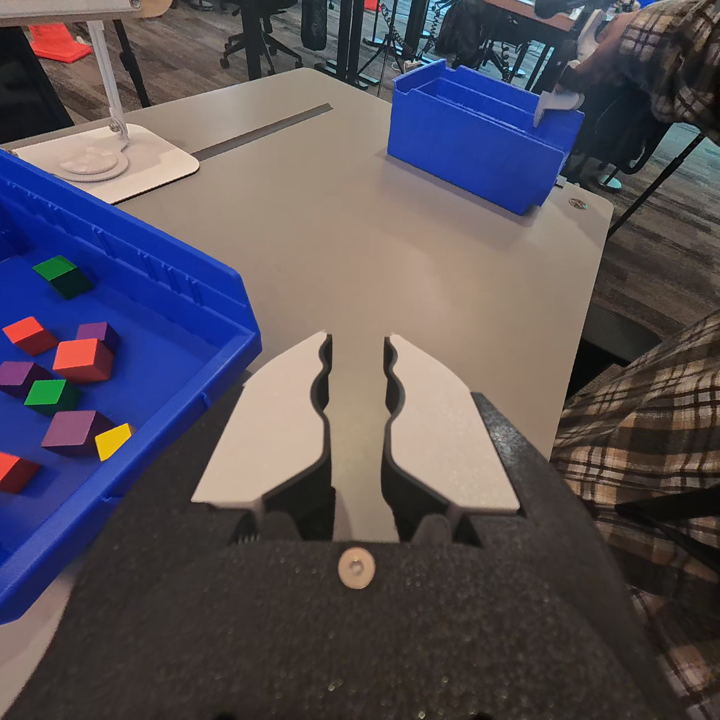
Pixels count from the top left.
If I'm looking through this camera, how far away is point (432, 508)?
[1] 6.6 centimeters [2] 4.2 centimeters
1
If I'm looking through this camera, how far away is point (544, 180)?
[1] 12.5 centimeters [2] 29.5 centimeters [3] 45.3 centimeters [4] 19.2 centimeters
3
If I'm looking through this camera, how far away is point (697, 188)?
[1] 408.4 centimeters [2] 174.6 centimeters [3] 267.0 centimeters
3
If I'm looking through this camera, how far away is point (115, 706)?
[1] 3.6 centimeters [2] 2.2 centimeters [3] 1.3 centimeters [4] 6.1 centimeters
1
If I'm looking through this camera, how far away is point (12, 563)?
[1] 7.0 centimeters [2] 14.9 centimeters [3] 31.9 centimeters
2
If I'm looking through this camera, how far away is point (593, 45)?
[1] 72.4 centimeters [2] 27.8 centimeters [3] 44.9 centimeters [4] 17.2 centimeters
3
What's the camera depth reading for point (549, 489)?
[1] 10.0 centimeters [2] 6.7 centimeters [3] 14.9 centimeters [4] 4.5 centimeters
2
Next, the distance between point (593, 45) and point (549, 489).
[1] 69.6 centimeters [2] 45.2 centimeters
1
